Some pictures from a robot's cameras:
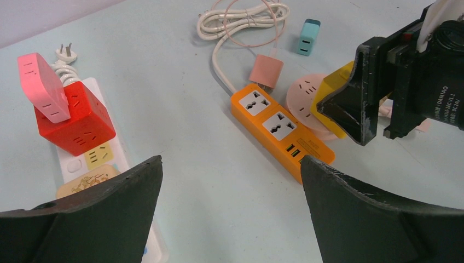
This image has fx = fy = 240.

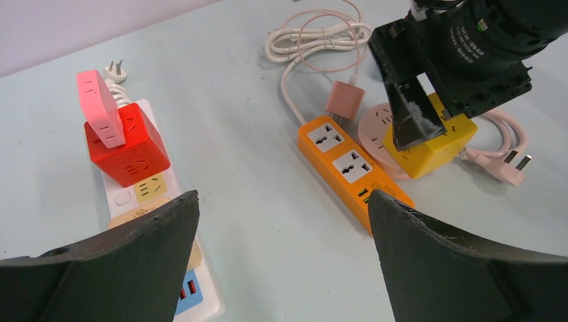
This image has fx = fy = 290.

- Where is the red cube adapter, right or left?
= left
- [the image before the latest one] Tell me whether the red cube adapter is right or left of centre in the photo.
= left
